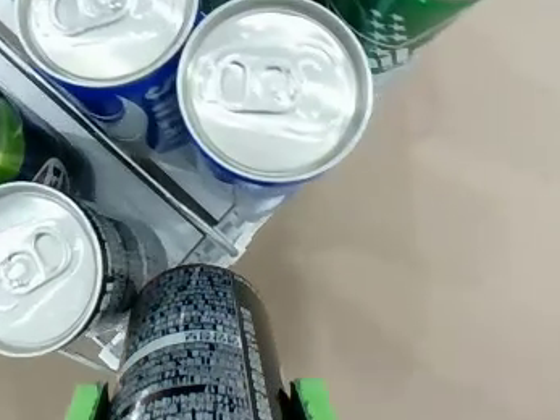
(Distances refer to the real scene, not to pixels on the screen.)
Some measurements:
Measured point to point, the spot at (365, 196) and the spot at (257, 336) are 15 centimetres apart.
Of the spot at (365, 196) and the spot at (304, 393), the one with the larger depth is the spot at (365, 196).
The camera's distance to the spot at (439, 406) is greater than its distance to the spot at (57, 2) by 16 centimetres.
Seen from the camera, the spot at (484, 328) lies at a depth of 31 centimetres.
The spot at (357, 226) is at a depth of 30 centimetres.
Taking depth into account, the spot at (357, 226) and the spot at (484, 328) are 9 centimetres apart.
The distance separating the spot at (57, 2) and the spot at (304, 393) is roughly 13 centimetres.
In camera coordinates, the spot at (257, 336) has a depth of 17 centimetres.
